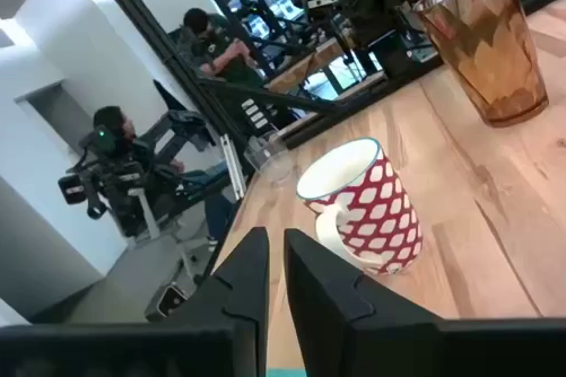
[request] If a bug swapped left and right in a detector, which object would it wrongly call the left one, the mug or the tall amber translucent tumbler?
[reply] the tall amber translucent tumbler
[request] If the robot collected items in top-down order as shown in the photo, which of the mug or the tall amber translucent tumbler would be collected later?
[reply] the mug
[request] In this photo, which edge of the mug faces toward the tall amber translucent tumbler: left or right?
[reply] right
[request] Rotating the picture 90 degrees counterclockwise, which would sit farther left, the mug or the tall amber translucent tumbler?
[reply] the tall amber translucent tumbler
